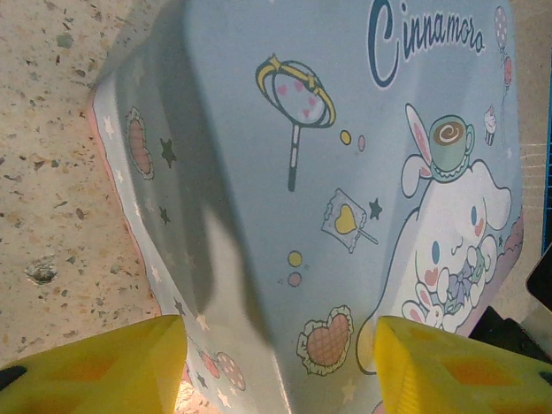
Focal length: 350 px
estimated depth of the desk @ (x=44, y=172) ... 0.104 meters
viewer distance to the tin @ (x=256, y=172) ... 0.066 meters
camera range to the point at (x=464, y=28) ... 0.121 meters
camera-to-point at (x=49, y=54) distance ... 0.104 meters
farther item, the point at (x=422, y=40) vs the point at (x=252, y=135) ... the point at (x=422, y=40)
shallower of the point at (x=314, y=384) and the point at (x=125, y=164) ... the point at (x=314, y=384)
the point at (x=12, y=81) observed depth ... 0.098 meters
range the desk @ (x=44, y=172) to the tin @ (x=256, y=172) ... 0.077 meters
